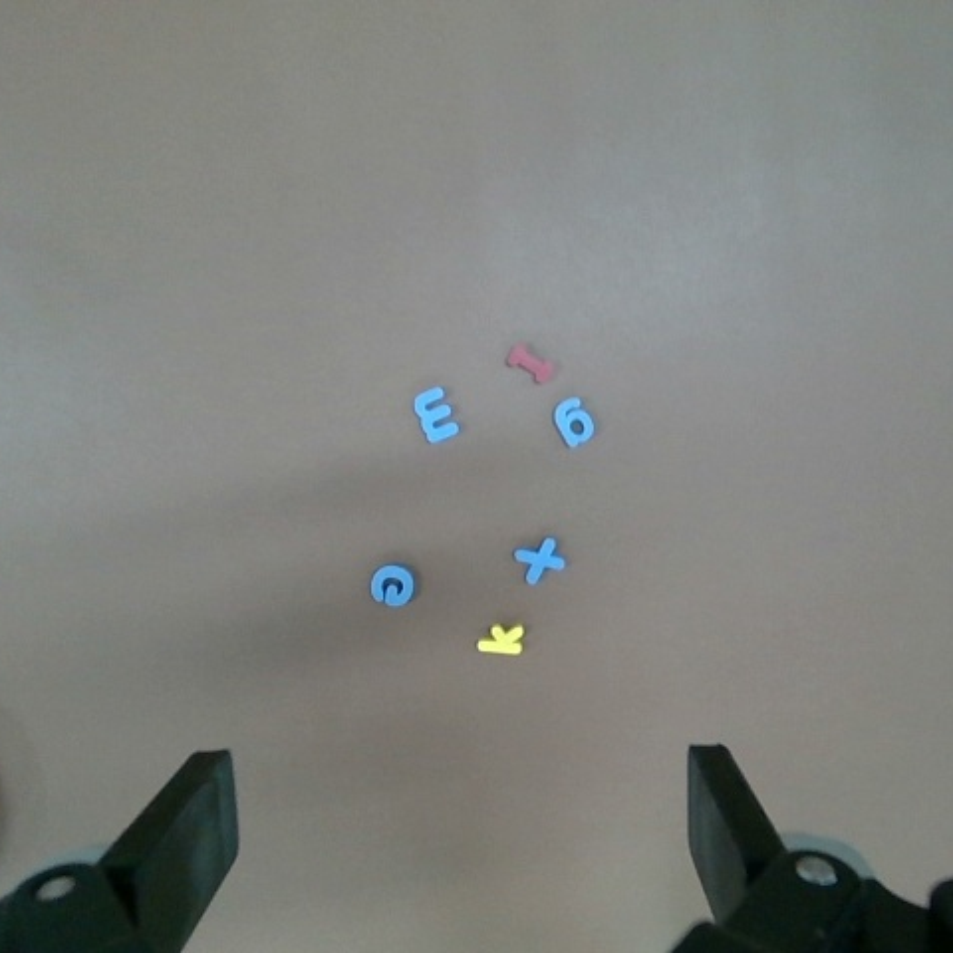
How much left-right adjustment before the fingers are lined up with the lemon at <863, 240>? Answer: I don't see any lemon in this image.
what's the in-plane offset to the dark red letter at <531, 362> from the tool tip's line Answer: Right: 0.027m and up: 0.098m.
